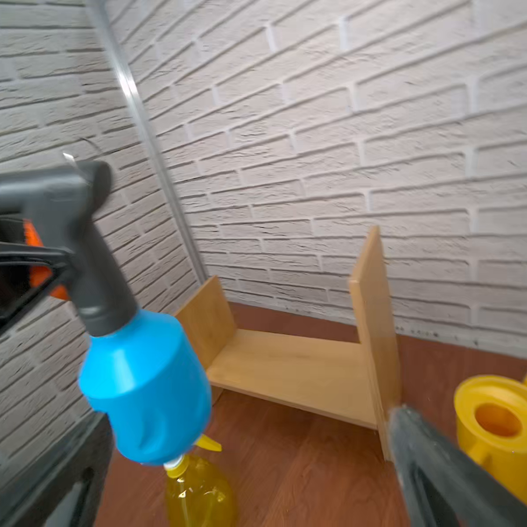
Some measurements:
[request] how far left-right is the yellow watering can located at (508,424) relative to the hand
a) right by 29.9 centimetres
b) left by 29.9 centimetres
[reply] a) right by 29.9 centimetres
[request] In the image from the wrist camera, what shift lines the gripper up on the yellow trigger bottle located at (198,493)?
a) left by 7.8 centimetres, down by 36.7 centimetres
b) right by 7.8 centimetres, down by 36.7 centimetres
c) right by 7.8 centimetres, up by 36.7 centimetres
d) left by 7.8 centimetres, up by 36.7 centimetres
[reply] a) left by 7.8 centimetres, down by 36.7 centimetres
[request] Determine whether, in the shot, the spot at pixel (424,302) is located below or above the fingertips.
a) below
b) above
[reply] b) above
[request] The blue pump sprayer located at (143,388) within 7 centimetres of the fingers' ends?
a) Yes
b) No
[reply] b) No
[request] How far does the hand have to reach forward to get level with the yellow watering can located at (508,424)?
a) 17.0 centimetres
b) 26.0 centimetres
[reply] a) 17.0 centimetres
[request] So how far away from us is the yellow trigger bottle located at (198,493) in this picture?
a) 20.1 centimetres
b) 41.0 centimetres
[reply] b) 41.0 centimetres
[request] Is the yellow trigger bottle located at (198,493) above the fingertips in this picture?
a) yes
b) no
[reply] b) no
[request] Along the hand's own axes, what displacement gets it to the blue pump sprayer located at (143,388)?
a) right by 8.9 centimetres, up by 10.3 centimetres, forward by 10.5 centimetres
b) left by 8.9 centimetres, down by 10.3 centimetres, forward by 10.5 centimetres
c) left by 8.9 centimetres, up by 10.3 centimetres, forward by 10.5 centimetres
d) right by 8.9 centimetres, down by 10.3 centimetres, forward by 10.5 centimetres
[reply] b) left by 8.9 centimetres, down by 10.3 centimetres, forward by 10.5 centimetres
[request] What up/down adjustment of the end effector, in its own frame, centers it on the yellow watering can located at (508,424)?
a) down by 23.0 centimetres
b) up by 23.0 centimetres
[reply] a) down by 23.0 centimetres
